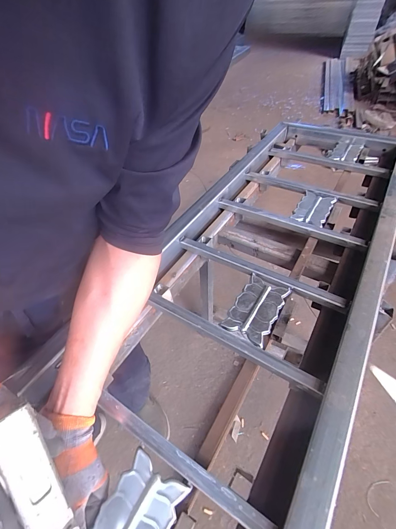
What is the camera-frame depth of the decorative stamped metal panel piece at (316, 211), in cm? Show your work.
Edges: (290, 217), (336, 199)
True span across the line of sight ≈ 12.5 cm
Span in the image = √((336 − 290)² + (217 − 199)²) = 49 px
Focal length ≈ 270 px
Distance = focal length × true span / span in the image = 270 × 12.5 / 49 = 68.9 cm
